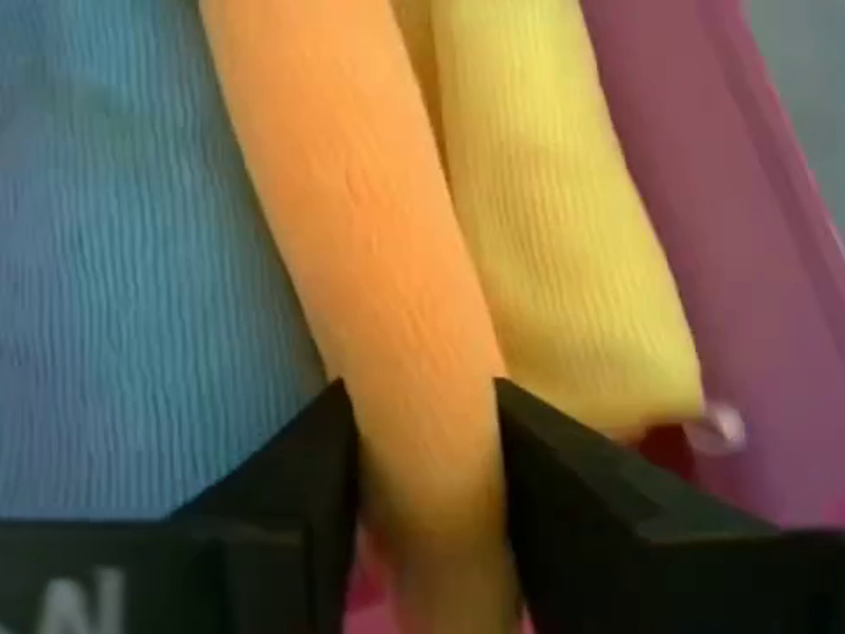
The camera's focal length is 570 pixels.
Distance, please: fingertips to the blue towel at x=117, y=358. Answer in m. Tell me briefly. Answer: 0.057 metres.
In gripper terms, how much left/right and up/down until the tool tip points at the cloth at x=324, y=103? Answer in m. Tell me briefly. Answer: Move 0.016 metres left and 0.055 metres up.
